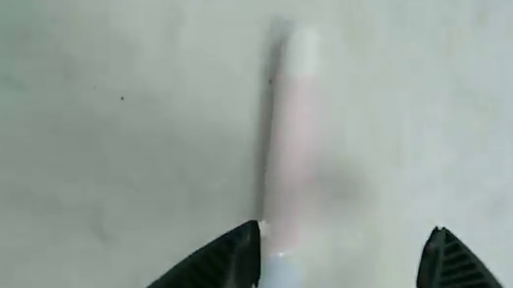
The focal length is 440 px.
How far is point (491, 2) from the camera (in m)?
0.14
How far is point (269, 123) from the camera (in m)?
0.15
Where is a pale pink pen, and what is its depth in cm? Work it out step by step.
Position in the image: (291, 154)
Opposite edges: (264, 215), (305, 219)
Size in pixels = sqrt((305 - 264)^2 + (219 - 215)^2) = 41 px
True size: about 1.4 cm
Depth = focal length * true size / size in pixels = 440 * 1.4 / 41 = 15.0 cm
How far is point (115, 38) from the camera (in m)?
0.14
